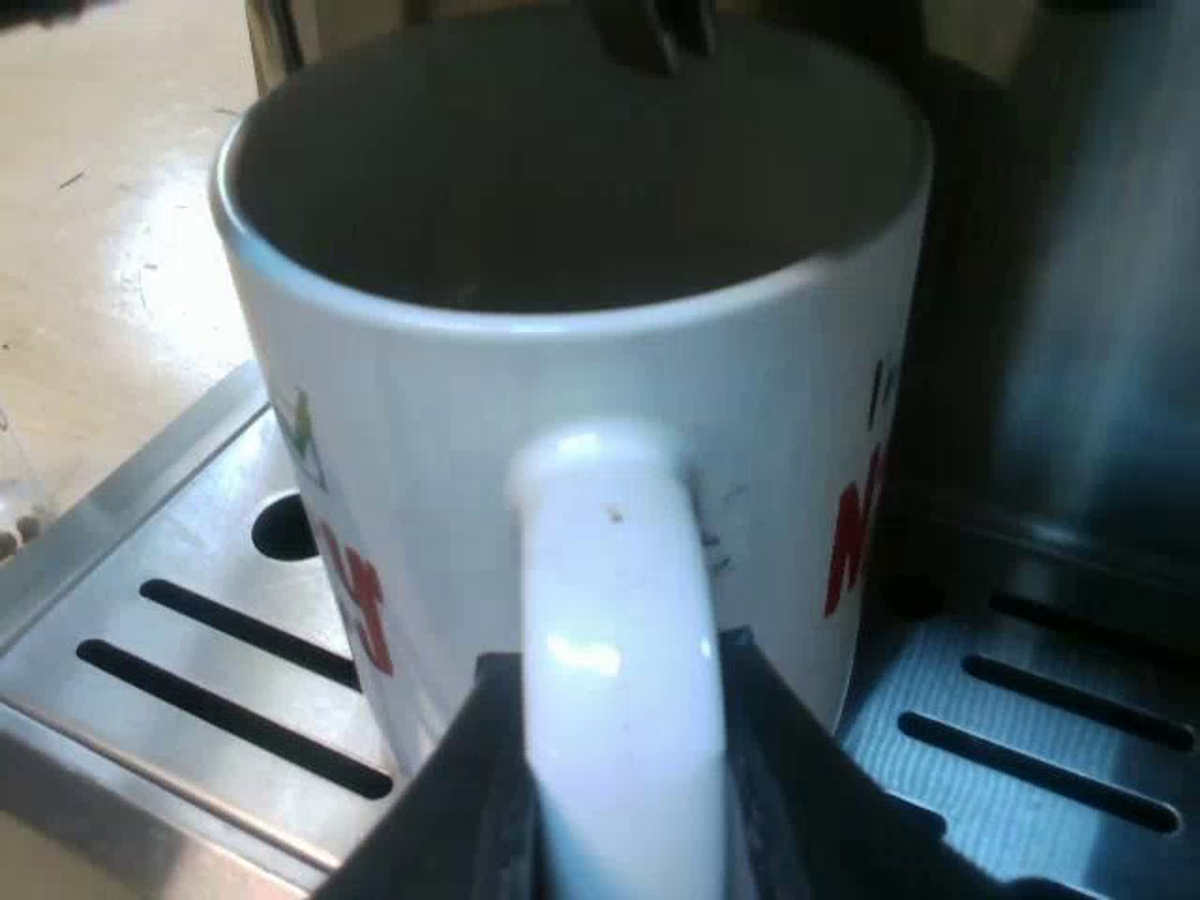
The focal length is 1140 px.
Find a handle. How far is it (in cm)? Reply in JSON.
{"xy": [621, 617], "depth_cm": 9.5}
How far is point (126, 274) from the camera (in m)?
0.384
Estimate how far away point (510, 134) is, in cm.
17.1
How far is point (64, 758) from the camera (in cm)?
18.8
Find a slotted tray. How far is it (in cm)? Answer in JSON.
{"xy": [169, 640], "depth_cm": 20.2}
